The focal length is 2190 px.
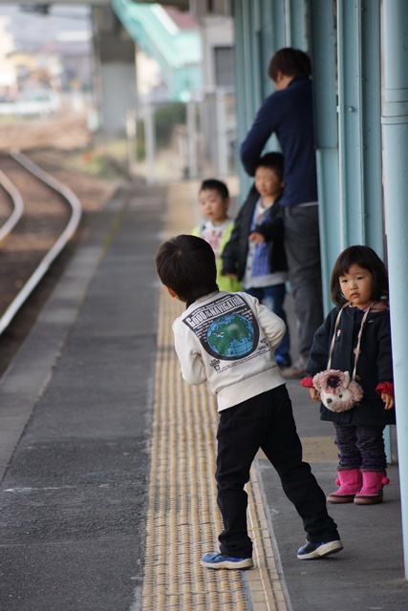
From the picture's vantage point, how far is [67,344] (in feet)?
56.1

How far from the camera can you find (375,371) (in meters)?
8.64

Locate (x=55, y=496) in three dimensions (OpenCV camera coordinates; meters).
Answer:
(-0.67, 0.86, 9.84)

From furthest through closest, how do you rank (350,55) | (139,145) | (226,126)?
1. (139,145)
2. (226,126)
3. (350,55)

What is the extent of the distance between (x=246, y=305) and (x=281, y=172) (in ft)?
19.2

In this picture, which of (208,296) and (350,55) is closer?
(208,296)

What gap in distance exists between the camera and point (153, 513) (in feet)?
30.3

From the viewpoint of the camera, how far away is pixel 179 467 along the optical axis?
34.6 feet

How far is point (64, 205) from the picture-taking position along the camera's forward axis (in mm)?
43625

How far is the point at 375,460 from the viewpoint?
8937mm

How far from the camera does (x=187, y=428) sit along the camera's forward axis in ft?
39.5

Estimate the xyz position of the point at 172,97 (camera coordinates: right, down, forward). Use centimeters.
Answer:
(-94, -617, 6494)

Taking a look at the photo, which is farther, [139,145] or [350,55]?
[139,145]

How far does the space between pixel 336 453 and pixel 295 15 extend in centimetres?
642

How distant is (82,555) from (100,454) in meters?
2.80

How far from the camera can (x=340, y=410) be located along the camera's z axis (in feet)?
28.5

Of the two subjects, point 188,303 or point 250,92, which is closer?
point 188,303

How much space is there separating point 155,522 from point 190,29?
69.8m

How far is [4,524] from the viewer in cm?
913

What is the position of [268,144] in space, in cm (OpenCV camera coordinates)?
(61, -154, 2100)

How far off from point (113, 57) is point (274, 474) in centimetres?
6734

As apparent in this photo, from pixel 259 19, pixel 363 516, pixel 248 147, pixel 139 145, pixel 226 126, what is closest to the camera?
pixel 363 516

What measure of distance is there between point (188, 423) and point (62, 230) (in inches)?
944
